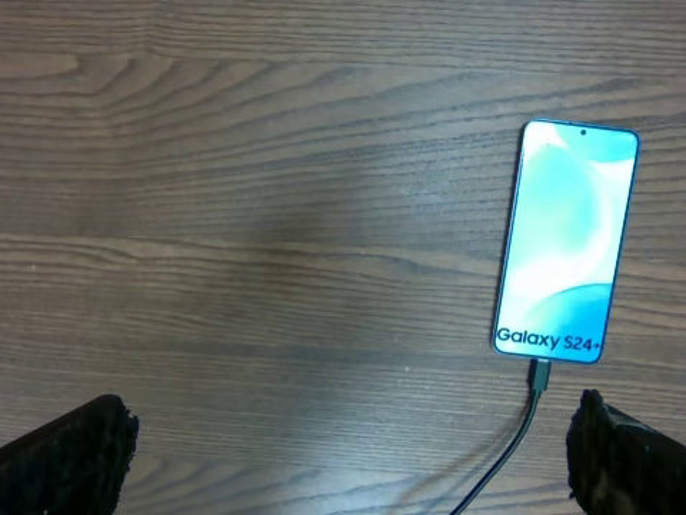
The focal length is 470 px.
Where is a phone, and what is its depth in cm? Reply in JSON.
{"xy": [579, 158], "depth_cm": 30.2}
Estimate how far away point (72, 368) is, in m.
0.34
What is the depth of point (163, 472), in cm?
34.2
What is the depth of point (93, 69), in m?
0.31
